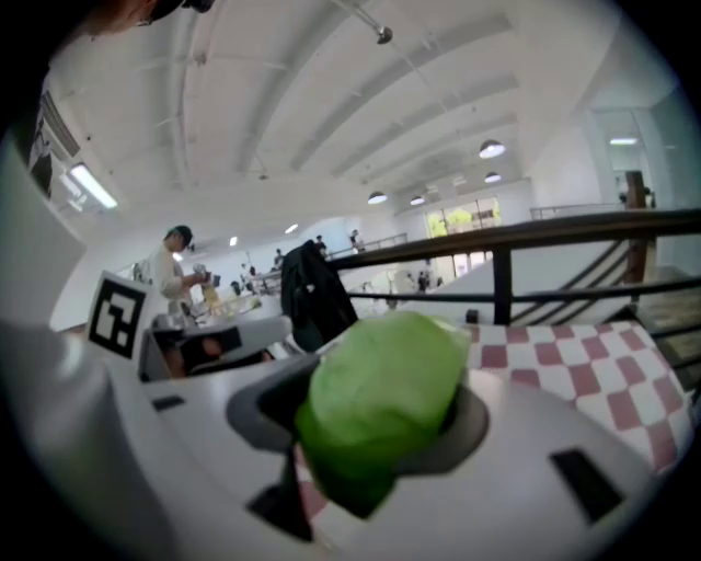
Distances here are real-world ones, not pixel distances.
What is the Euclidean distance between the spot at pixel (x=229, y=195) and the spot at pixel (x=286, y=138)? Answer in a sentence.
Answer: I'd say 1.77 metres.
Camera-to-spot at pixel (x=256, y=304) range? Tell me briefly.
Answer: About 1.50 metres.
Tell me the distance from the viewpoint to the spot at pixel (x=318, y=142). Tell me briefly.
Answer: Close to 2.88 metres.
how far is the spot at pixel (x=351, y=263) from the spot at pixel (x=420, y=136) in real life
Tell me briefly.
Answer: 4.26 metres or so.
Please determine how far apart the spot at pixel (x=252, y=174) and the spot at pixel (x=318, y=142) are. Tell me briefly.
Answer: 1.60 metres
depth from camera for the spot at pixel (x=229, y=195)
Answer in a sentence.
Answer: I'd say 2.93 metres.
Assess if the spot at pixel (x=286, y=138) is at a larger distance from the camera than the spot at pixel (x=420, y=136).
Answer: no
